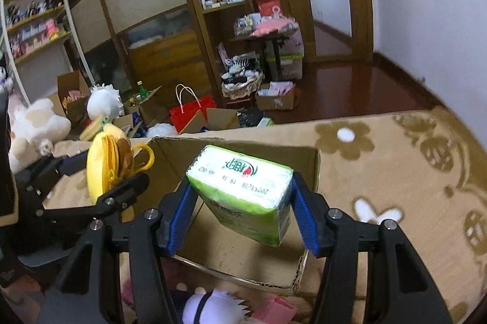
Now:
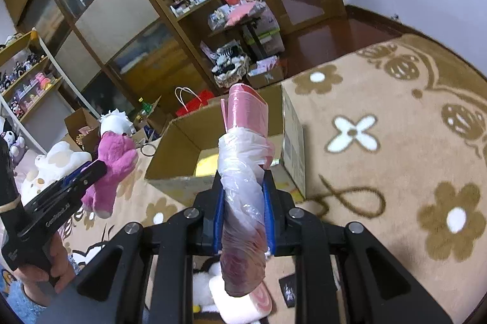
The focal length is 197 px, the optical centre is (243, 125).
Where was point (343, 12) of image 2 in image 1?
[370, 59]
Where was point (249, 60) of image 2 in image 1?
[263, 78]
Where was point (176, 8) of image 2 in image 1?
[206, 0]
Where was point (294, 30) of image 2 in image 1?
[316, 61]
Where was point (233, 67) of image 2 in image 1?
[244, 80]
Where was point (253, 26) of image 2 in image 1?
[278, 44]
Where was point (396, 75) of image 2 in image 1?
[431, 161]
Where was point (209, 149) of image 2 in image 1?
hidden
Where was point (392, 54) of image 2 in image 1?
[430, 132]
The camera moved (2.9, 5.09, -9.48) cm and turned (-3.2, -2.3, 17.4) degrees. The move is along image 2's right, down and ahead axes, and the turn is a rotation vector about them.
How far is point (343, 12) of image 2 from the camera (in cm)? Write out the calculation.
Match in image 1: (370, 59)
Lens distortion: too large to triangulate
Depth by eye ≈ 165.9 cm
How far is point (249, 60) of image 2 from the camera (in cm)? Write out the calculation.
Match in image 1: (263, 78)
Lens distortion: small
Without the rotation = (263, 78) rotated by (3.2, 2.3, -17.4) degrees = (254, 61)
Shift in x = 254 − 249 = 5 px, too small to triangulate
Depth by eye ≈ 142.8 cm
